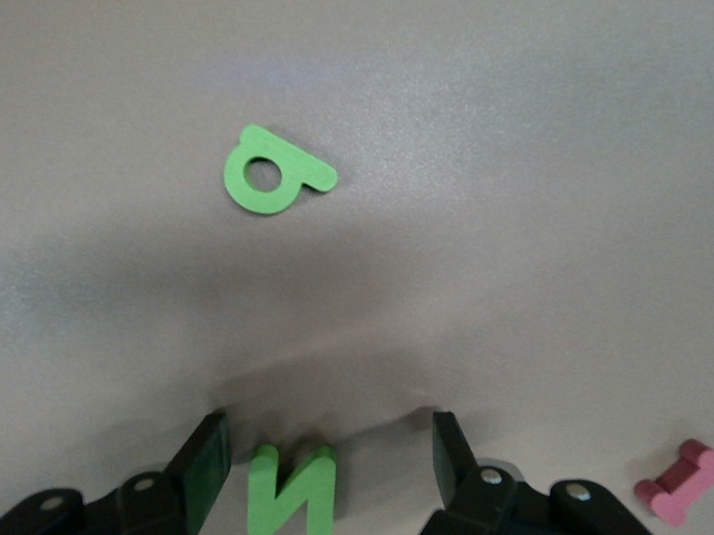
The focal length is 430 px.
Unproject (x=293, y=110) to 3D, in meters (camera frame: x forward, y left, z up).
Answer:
(0.136, 0.021, 0.050)

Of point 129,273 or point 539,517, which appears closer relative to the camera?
point 539,517

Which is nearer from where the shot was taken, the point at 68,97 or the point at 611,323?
the point at 68,97

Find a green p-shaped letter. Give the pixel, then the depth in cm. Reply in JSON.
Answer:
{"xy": [270, 169], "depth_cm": 13.8}

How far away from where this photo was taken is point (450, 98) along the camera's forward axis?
0.140m

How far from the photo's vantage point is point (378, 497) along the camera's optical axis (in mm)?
157

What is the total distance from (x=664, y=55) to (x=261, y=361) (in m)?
0.170

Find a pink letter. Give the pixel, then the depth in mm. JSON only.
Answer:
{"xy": [679, 483], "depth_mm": 159}

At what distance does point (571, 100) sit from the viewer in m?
0.143

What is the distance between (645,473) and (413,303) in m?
0.115

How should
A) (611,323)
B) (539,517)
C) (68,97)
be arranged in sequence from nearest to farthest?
(539,517) < (68,97) < (611,323)

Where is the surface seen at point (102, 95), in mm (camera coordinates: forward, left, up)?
(131, 79, 53)

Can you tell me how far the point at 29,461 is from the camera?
0.144 m

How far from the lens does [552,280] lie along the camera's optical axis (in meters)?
0.151

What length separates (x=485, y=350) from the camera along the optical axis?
0.500 feet

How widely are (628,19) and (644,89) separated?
0.076ft

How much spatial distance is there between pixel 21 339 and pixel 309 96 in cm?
12.1

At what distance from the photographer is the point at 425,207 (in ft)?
0.472

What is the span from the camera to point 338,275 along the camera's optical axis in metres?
0.145
